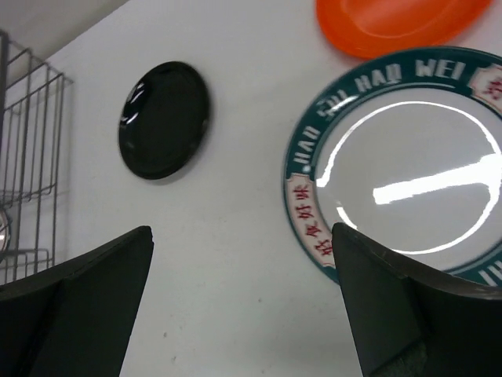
Going 5 inches along the direction the fingers point: short of the orange plate at pixel x=365, y=27 still? Answer: yes
what is distance of the black plate at pixel x=162, y=127 to the camera Answer: Approximately 15.3 inches.
Figure out whether the black plate at pixel x=162, y=127 lies left or right of the hand. Answer: I'm going with left.
left or right of the jaws: the orange plate at pixel x=365, y=27 Answer: The orange plate at pixel x=365, y=27? right.
